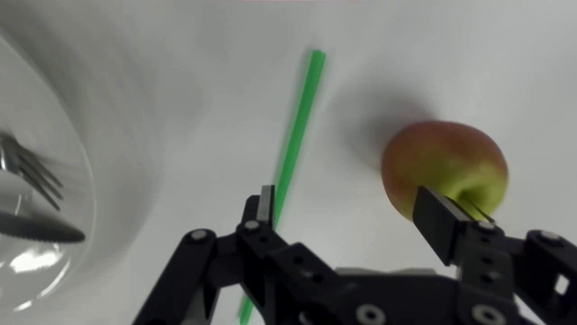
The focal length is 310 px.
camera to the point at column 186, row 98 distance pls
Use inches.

7.3 in

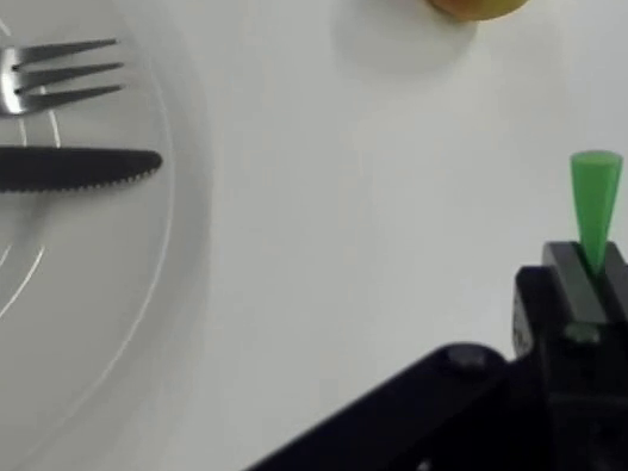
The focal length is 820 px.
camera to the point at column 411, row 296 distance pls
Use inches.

14.7 in

